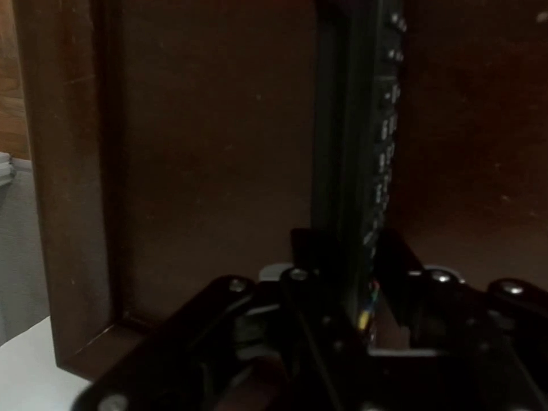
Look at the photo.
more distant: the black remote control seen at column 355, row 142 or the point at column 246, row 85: the point at column 246, row 85
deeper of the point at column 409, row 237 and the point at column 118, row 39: the point at column 118, row 39
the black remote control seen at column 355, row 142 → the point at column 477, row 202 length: 6.7 centimetres
